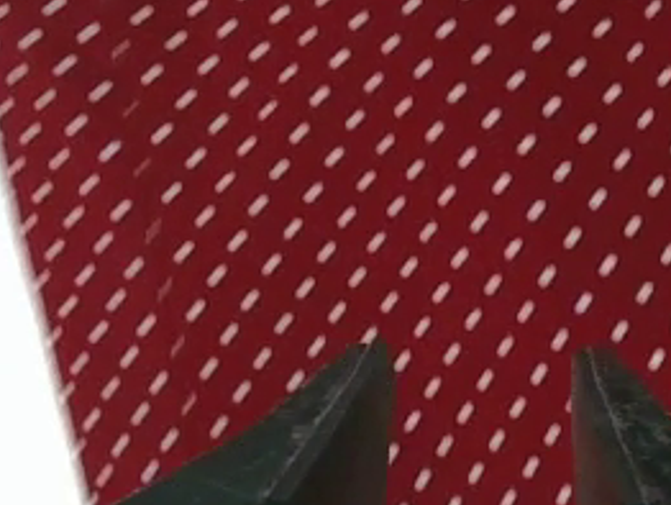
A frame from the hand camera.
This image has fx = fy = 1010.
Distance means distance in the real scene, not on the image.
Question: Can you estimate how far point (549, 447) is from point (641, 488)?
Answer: ~7.8 inches

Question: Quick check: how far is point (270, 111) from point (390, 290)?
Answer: ~2.6 inches

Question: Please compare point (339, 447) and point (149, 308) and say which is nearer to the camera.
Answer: Point (339, 447)

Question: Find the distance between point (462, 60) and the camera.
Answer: ~11.0 inches

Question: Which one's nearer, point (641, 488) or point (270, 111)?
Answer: Point (641, 488)

